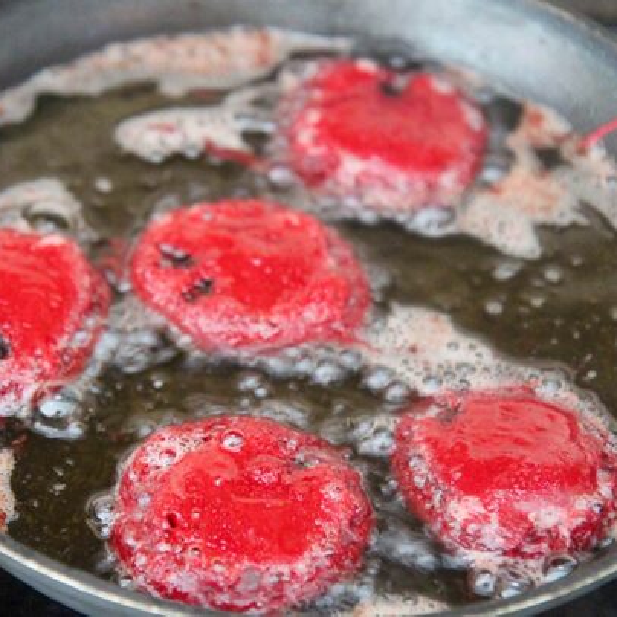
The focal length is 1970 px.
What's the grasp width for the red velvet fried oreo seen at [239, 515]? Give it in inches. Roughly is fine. 2
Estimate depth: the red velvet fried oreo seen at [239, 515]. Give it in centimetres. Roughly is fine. 44
